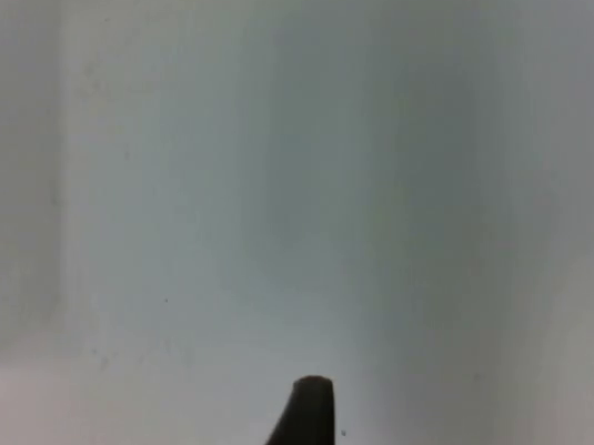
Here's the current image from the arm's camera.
1. I'd like the distance from the camera to point x=524, y=162.
(a) 30.4 centimetres (b) 18.7 centimetres
(a)
2. I'd like the distance from the camera to point x=148, y=329.
(a) 54.9 centimetres (b) 17.8 centimetres (c) 96.5 centimetres (d) 31.2 centimetres
(d)
3. I'd like the distance from the camera to point x=159, y=84.
(a) 146.4 centimetres (b) 32.1 centimetres (c) 68.5 centimetres (d) 15.0 centimetres
(b)
4. I'd like the distance from the camera to point x=501, y=49.
(a) 16.5 centimetres (b) 109.2 centimetres (c) 30.9 centimetres (d) 58.1 centimetres
(c)
5. I'd like the distance from the camera to point x=99, y=57.
(a) 68.8 centimetres (b) 32.4 centimetres
(b)
6. I'd like the distance from the camera to point x=228, y=43.
(a) 15.0 centimetres (b) 32.0 centimetres
(b)
7. Now find how far point x=228, y=43 is from point x=159, y=84.
(a) 6.5 centimetres (b) 3.7 centimetres
(b)
8. Please report the distance between the lens and point x=419, y=216.
(a) 17.1 centimetres (b) 30.6 centimetres
(b)
